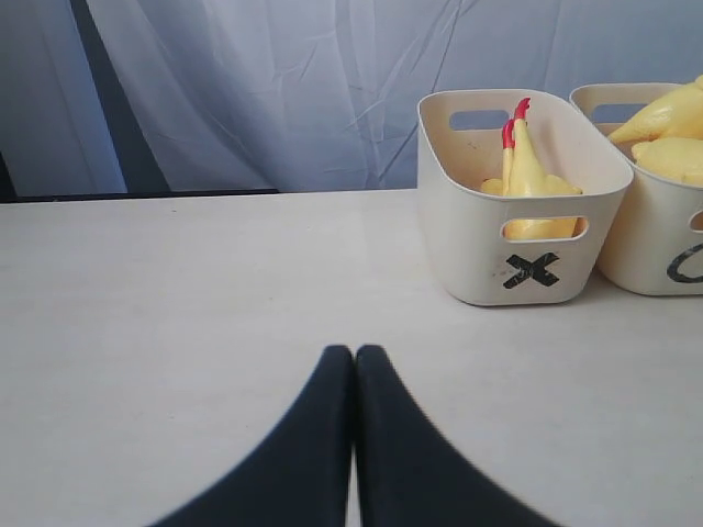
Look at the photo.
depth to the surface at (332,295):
0.58 m.
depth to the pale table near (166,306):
0.57 m.
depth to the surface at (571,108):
0.62 m.
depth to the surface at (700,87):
0.59 m.
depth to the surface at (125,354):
0.52 m.
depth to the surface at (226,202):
0.73 m.
